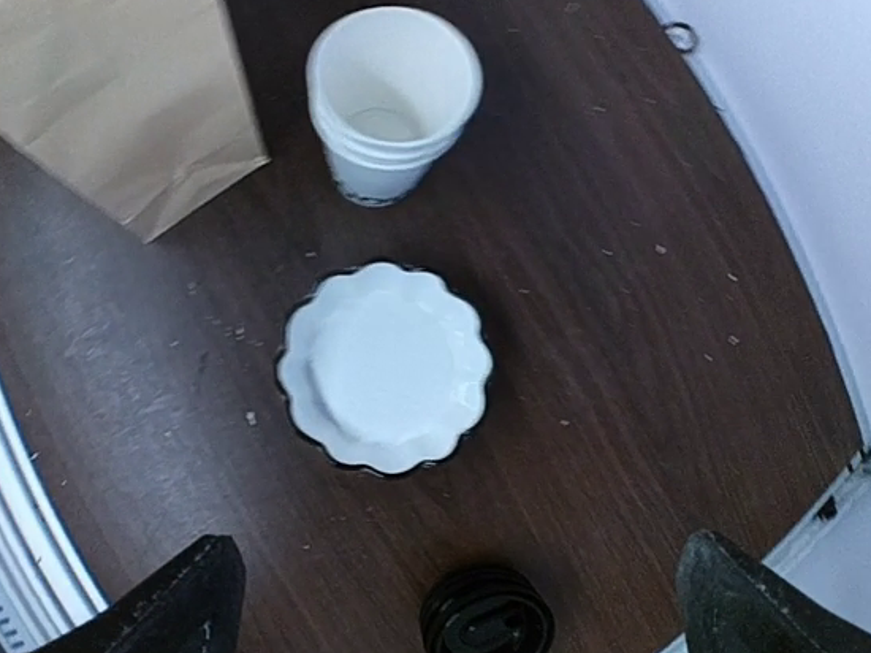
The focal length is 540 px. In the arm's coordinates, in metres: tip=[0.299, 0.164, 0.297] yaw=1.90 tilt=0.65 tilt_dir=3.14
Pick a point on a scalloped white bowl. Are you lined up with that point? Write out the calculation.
Scalloped white bowl: pixel (384, 368)
Going straight down, the gripper lands at: (365, 446)
Gap right in the picture ≈ 0.014 m
Gap up in the picture ≈ 0.053 m
Picture right, in the arm's axes = (cos(yaw), sin(yaw)) = (cos(1.90), sin(1.90)) = (-0.323, 0.946)
Picture up, in the arm's axes = (-sin(yaw), cos(yaw)) = (-0.946, -0.323)
Move = gap right × picture right + gap up × picture up = 0.014 × (-0.323, 0.946) + 0.053 × (-0.946, -0.323) = (-0.055, -0.004) m
New position = tip + move = (0.299, 0.164) + (-0.055, -0.004) = (0.244, 0.160) m
Length of the move = √((-0.055)² + (-0.004)²) = 0.055 m
Lined up (within 0.02 m)? 0.055 ≥ 0.02, so no
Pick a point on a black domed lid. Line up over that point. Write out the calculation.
Black domed lid: pixel (485, 618)
Going straight down, the gripper lands at: (365, 446)
Gap right in the picture ≈ 0.075 m
Gap up in the picture ≈ -0.123 m
Picture right, in the arm's axes = (cos(yaw), sin(yaw)) = (cos(1.90), sin(1.90)) = (-0.323, 0.946)
Picture up, in the arm's axes = (-sin(yaw), cos(yaw)) = (-0.946, -0.323)
Move = gap right × picture right + gap up × picture up = 0.075 × (-0.323, 0.946) + (-0.123) × (-0.946, -0.323) = (0.092, 0.111) m
New position = tip + move = (0.299, 0.164) + (0.092, 0.111) = (0.391, 0.275) m
Length of the move = √(0.092² + 0.111²) = 0.144 m
Already lined up (within 0.02 m)? 0.144 ≥ 0.02, so no
